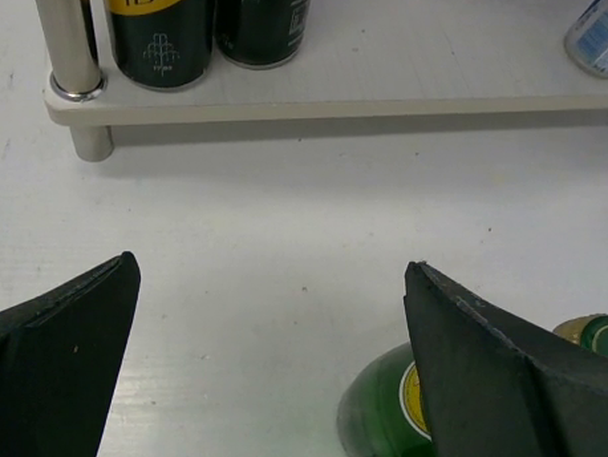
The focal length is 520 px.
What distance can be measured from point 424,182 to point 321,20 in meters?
0.139

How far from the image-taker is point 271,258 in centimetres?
33.7

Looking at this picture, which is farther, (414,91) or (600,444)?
(414,91)

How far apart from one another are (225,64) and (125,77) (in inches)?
2.35

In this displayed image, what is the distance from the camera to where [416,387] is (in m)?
0.214

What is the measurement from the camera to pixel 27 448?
8.9cm

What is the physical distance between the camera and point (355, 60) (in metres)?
0.339

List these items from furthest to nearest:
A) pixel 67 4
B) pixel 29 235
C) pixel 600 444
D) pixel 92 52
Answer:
pixel 29 235 → pixel 92 52 → pixel 67 4 → pixel 600 444

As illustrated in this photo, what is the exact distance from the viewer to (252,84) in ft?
1.018

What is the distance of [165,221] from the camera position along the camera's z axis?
1.086ft

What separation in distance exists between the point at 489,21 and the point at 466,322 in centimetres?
35.2

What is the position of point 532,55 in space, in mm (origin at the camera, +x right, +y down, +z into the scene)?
(169, -128, 381)

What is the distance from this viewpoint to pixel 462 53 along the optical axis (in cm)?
36.5

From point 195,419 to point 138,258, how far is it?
10.1 cm

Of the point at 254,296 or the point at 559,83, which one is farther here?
the point at 559,83

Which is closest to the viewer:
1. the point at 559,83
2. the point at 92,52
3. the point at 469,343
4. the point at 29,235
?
the point at 469,343

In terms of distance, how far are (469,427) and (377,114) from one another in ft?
0.872

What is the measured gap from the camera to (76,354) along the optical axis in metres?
0.107

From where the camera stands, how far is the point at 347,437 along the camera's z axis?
0.281 m

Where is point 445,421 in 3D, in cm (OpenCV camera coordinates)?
(3.0, 4.1, 11.3)

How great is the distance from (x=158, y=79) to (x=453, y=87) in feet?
0.636

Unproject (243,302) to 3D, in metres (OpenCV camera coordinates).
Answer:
(-0.037, 0.045, 0.320)

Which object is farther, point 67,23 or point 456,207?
point 456,207
